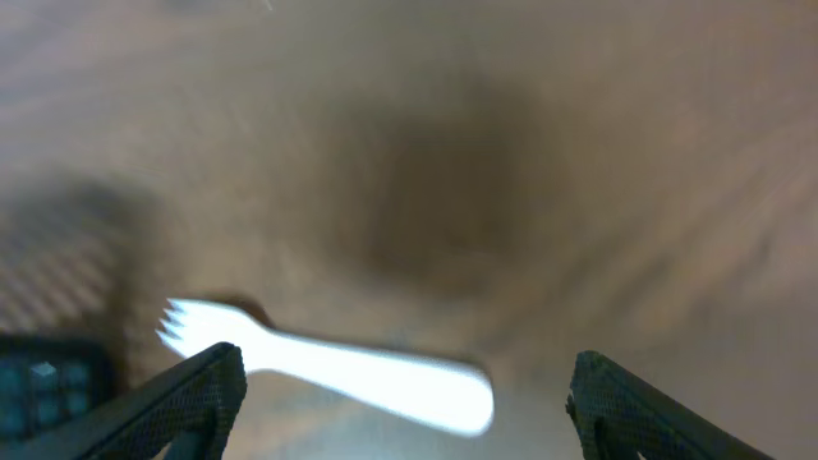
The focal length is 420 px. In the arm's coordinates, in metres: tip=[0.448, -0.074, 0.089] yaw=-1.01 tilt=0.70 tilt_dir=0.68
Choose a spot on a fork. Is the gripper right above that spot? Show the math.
Fork: pixel (432, 390)
Going straight down, the gripper lands at: (426, 361)
Gap right in the picture ≈ 0.002 m
Gap up in the picture ≈ -0.012 m
Picture right, in the arm's axes = (cos(yaw), sin(yaw)) = (cos(-1.01), sin(-1.01)) = (0.532, -0.847)
Picture up, in the arm's axes = (-sin(yaw), cos(yaw)) = (0.847, 0.532)
Move = gap right × picture right + gap up × picture up = 0.002 × (0.532, -0.847) + (-0.012) × (0.847, 0.532) = (-0.009, -0.008) m
New position = tip + move = (0.448, -0.074) + (-0.009, -0.008) = (0.439, -0.082) m
Distance to move = √((-0.009)² + (-0.008)²) = 0.012 m
Lined up (within 0.02 m)? 0.012 < 0.02, so yes
